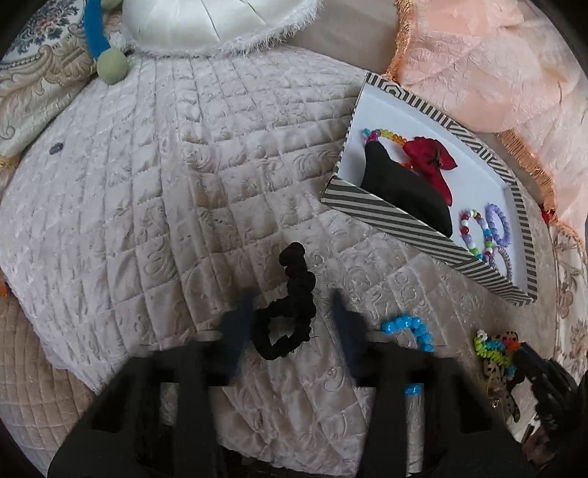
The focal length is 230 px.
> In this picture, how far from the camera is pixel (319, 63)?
0.301 m.
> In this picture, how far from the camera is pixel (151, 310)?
0.129 m.
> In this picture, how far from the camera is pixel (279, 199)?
0.179 m.
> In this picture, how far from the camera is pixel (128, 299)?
0.127 m.
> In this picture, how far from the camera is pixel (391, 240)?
0.182 m.
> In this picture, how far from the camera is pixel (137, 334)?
0.121 m.
